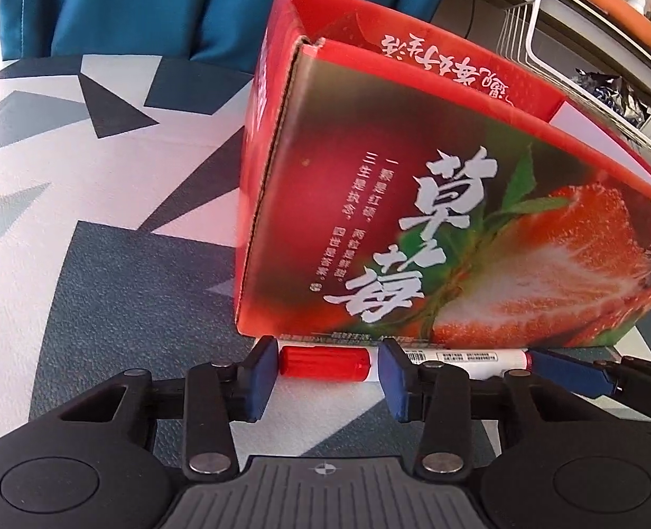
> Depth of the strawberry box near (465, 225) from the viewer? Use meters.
0.139 m.
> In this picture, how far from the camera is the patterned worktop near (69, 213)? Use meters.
0.188 m.
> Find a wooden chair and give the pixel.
Wooden chair not found.
